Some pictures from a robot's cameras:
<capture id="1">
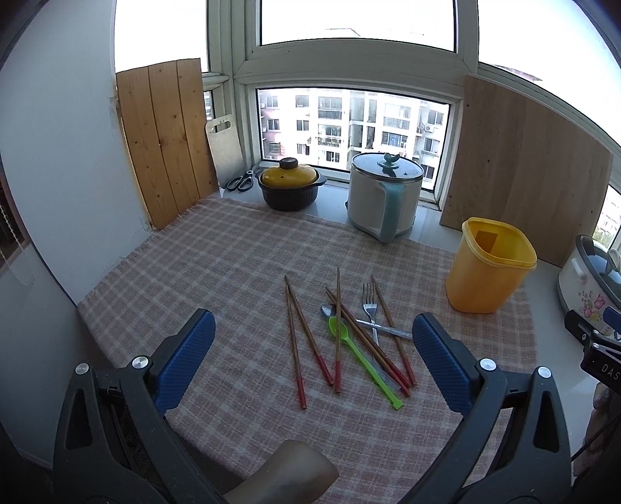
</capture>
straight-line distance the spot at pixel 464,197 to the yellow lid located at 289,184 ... 17.8in
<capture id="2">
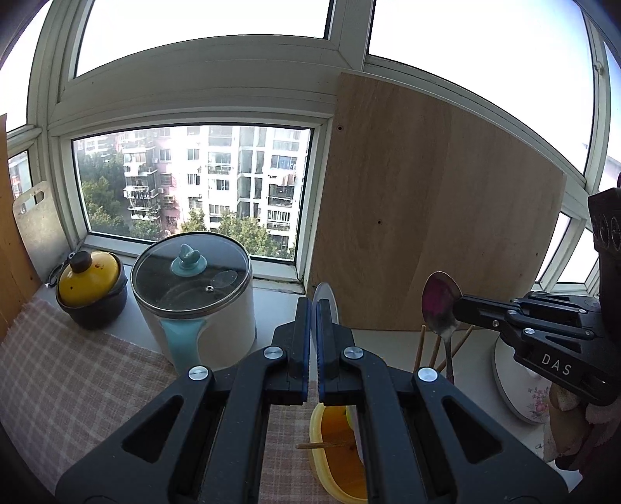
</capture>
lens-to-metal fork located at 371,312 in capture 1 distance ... 14.7in
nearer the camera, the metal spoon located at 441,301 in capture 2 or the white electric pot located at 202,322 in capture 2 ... the metal spoon
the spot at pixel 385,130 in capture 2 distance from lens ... 11.4in
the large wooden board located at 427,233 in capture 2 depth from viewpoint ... 13.6in
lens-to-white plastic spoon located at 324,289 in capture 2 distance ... 5.6in
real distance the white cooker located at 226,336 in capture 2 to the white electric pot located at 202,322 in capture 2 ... 2.2in
